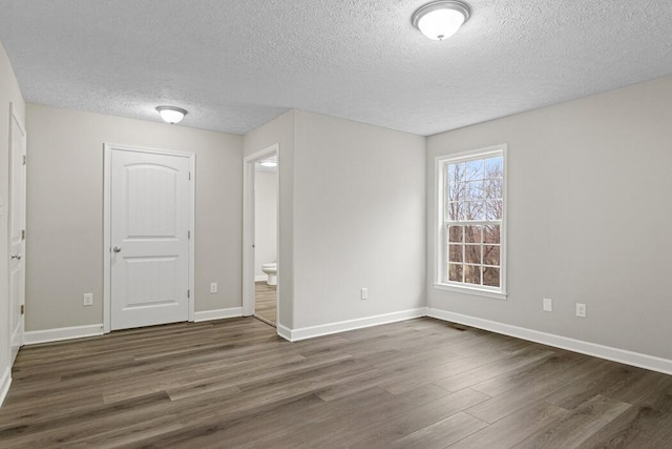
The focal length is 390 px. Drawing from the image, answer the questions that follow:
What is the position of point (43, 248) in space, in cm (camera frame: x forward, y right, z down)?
(395, -299, 25)

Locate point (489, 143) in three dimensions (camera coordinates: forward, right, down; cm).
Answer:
(448, 179, -94)

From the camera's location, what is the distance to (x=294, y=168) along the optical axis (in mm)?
4062

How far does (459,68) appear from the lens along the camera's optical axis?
3.07 meters

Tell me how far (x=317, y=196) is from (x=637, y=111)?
302 cm

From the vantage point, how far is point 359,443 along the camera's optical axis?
2.12 metres

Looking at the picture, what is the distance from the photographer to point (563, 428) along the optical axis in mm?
2283

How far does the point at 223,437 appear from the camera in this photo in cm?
216

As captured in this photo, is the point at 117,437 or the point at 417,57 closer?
the point at 117,437

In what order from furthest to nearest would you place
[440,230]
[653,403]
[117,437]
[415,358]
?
1. [440,230]
2. [415,358]
3. [653,403]
4. [117,437]

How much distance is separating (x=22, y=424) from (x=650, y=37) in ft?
15.1

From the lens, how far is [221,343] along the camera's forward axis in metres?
3.95

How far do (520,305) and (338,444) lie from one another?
288 cm

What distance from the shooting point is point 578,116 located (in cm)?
371

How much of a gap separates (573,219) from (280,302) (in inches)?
122

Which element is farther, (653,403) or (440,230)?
(440,230)

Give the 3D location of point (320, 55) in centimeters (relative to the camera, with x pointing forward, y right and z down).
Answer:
(285, -11, -125)

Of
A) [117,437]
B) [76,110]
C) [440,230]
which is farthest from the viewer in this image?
[440,230]

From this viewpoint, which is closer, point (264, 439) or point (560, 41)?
point (264, 439)

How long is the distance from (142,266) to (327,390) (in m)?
2.91

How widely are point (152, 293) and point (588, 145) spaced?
493 centimetres

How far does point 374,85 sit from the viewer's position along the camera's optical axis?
11.3 feet

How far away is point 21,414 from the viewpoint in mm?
2400
